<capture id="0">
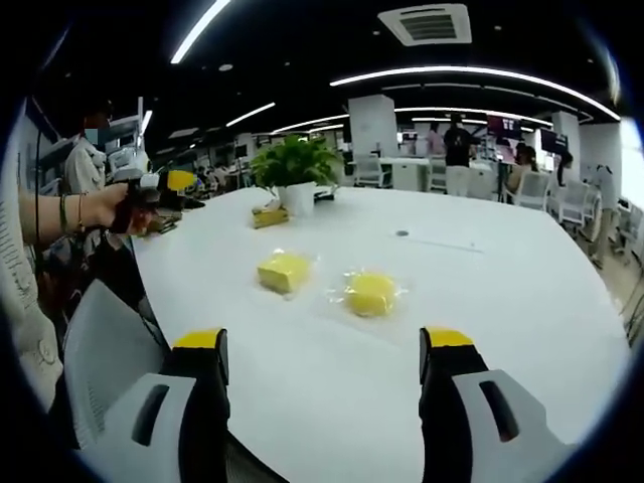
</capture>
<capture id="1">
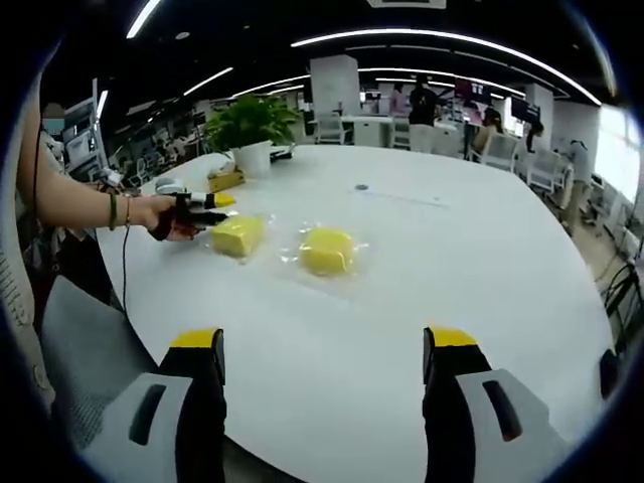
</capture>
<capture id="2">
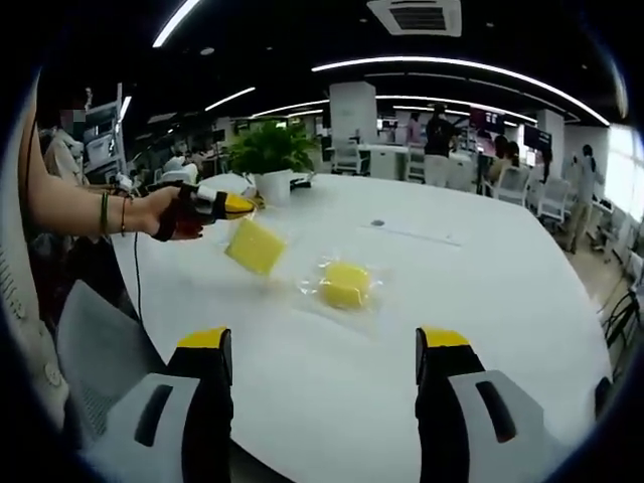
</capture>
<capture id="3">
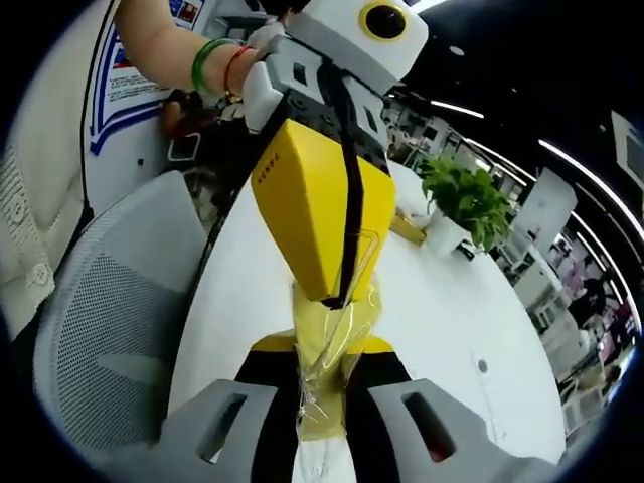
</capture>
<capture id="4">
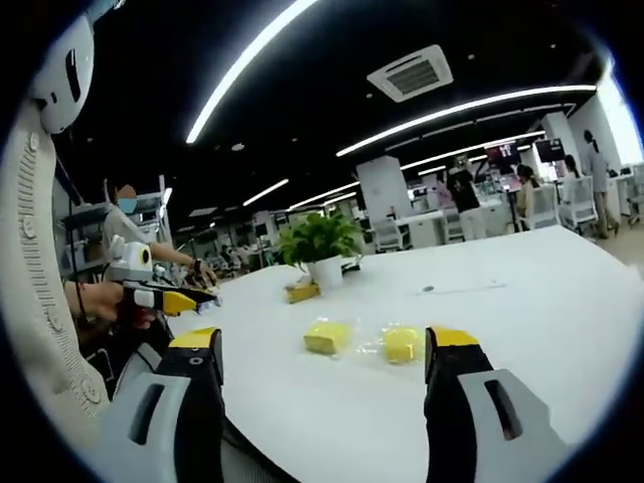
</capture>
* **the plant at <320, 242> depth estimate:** 32.6 inches
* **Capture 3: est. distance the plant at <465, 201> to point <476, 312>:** 12.9 inches
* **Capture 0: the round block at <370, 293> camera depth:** 12.4 inches
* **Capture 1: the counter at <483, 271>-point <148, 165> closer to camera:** the counter at <483, 271>
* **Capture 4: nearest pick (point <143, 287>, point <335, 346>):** point <143, 287>
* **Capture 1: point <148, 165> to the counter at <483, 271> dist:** 251.1 inches
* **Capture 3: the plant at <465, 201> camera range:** 19.8 inches
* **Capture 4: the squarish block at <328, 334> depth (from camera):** 16.7 inches
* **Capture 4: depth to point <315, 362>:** 15.3 inches
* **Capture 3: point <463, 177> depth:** 20.6 inches
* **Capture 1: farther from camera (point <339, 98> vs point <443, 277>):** point <339, 98>
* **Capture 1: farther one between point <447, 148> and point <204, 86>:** point <204, 86>
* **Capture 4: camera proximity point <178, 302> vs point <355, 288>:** point <178, 302>
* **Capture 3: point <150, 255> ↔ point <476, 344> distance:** 26.7 inches
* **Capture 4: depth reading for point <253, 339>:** 21.6 inches
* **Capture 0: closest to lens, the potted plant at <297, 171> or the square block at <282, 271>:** the square block
